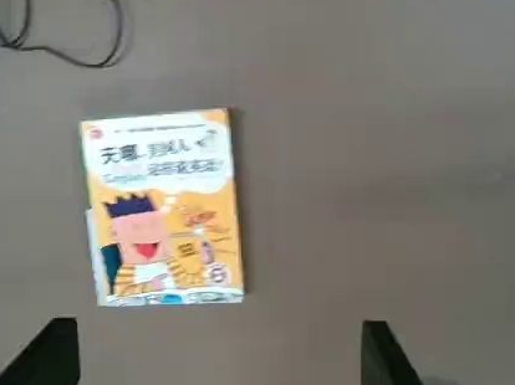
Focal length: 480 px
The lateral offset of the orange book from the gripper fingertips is one hundred three millimetres left.
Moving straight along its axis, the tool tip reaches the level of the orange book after four hundred twenty-five millimetres.
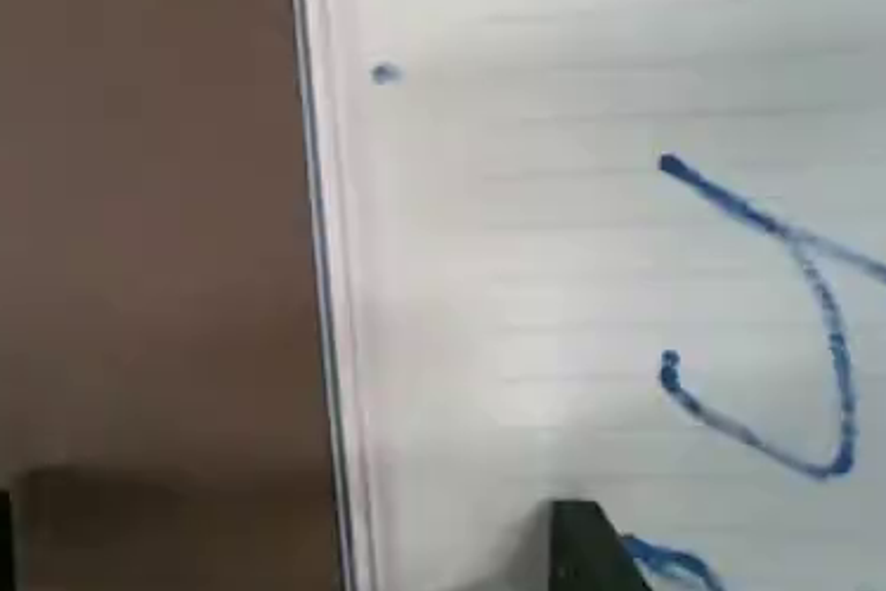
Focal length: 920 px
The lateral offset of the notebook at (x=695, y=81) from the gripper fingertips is sixty-two millimetres right.
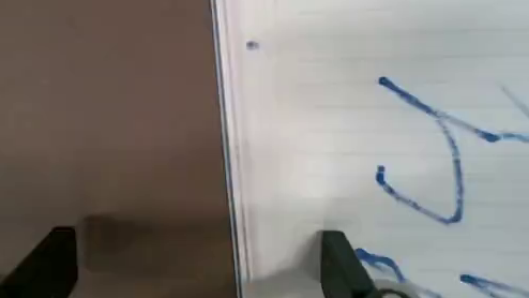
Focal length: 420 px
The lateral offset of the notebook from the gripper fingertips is sixty-four millimetres right.
